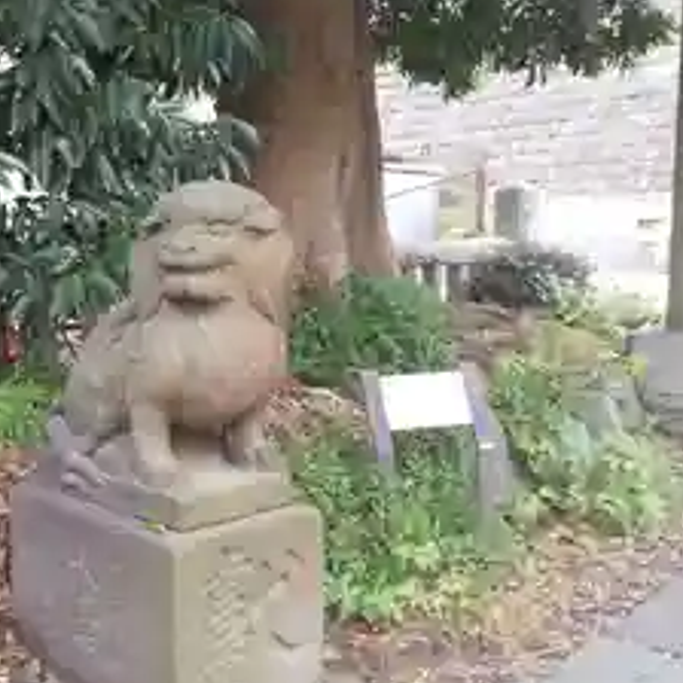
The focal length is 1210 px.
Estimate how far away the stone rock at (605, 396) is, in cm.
432.8
